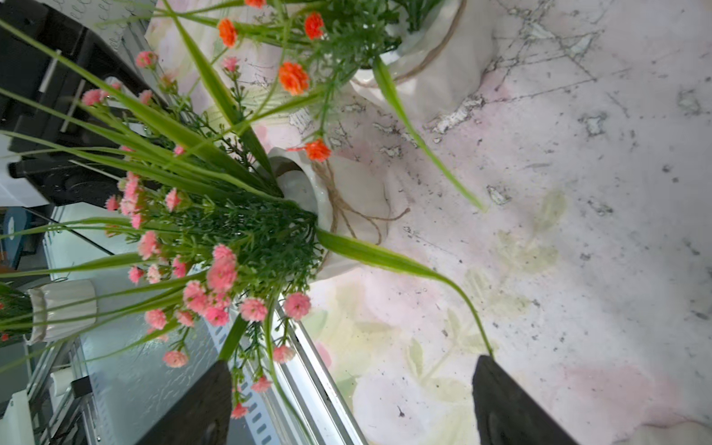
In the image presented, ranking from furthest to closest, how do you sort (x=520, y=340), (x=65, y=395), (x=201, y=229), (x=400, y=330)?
(x=65, y=395) → (x=400, y=330) → (x=520, y=340) → (x=201, y=229)

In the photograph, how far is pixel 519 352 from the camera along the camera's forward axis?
20.0 centimetres

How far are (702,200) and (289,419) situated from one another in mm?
334

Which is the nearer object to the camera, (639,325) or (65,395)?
(639,325)

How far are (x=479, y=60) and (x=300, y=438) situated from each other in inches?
12.92

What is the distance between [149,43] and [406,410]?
0.557 m

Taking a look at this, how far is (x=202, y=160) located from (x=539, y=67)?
0.205 metres

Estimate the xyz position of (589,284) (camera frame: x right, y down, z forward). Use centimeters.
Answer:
(13.4, 3.3, 18.0)

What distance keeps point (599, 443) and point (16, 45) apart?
369mm

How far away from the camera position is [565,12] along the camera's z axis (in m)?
0.178

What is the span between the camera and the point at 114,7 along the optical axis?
443mm

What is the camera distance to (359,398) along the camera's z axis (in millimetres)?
260

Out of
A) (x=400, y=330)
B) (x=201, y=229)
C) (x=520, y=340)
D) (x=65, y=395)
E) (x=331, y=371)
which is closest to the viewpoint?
(x=201, y=229)

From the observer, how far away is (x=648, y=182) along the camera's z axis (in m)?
0.164

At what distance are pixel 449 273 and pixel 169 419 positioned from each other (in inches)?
7.28

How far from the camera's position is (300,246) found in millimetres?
160

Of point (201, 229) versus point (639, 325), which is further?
point (639, 325)

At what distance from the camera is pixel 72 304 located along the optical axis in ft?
1.640

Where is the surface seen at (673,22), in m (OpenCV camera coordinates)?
(0.164, -0.097, 0.155)

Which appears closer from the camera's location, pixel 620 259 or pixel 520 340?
pixel 620 259

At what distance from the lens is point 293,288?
14.0cm

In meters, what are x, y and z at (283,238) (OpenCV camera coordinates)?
(-0.038, 0.007, 0.159)

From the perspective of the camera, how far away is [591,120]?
175 millimetres
